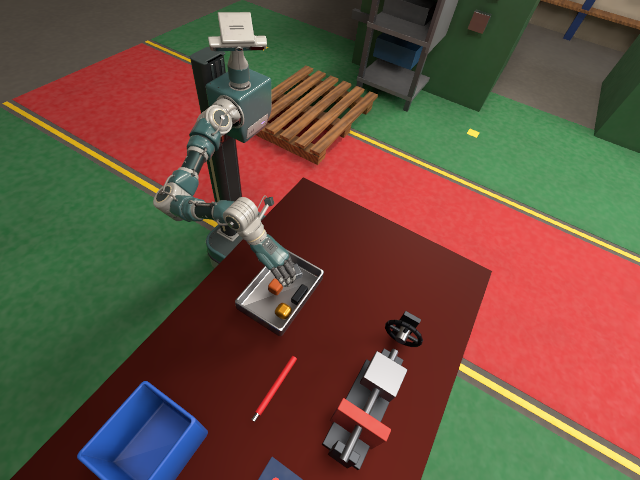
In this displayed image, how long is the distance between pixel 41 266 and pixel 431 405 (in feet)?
7.498

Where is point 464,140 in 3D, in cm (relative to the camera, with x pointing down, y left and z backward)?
(-93.2, -135.4, -327.0)

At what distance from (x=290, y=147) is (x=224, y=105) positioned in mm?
1687

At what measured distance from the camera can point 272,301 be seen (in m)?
1.150

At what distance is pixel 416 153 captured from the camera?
3.084 m

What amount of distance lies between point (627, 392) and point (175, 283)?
2.684 meters

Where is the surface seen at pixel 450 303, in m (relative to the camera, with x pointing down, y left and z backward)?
(0.221, -0.455, -1.217)

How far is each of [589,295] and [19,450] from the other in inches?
129.77

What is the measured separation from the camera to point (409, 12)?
3126 millimetres

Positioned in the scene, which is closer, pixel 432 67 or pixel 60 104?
pixel 60 104

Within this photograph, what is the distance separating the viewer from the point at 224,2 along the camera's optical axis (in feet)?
15.134

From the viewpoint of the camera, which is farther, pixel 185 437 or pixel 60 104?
pixel 60 104

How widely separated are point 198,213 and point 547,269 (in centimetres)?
244.1

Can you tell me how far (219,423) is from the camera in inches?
36.61

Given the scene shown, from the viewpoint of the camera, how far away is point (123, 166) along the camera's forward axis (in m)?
2.656

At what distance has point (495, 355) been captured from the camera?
2030 mm

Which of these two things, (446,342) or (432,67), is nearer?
(446,342)

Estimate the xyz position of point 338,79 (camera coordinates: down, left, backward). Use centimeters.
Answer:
(-170.5, -19.7, -370.7)

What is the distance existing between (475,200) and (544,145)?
1.214 metres

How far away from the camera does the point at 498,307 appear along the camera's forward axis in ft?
7.300

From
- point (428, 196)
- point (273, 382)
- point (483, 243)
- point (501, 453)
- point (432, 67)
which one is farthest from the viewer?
point (432, 67)

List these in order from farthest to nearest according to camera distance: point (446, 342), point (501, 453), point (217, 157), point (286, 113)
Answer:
point (286, 113), point (501, 453), point (217, 157), point (446, 342)

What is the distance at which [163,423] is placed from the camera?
91.2 centimetres
